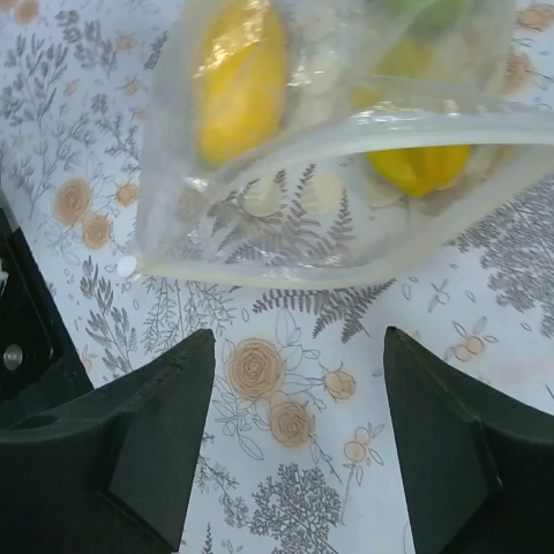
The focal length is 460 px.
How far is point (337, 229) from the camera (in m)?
0.29
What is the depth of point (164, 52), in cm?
36.3
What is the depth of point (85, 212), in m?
0.36
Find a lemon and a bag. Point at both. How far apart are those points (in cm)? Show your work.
Lemon: pixel (241, 74), depth: about 27.9 cm
Bag: pixel (339, 179), depth: about 29.5 cm
Gap in the image plane: about 8.7 cm
Depth gap = 29.5 - 27.9 = 1.6 cm
Straight-line distance = sqrt(gap in the image plane^2 + depth gap^2) = sqrt(8.7^2 + 1.6^2) = 8.8 cm
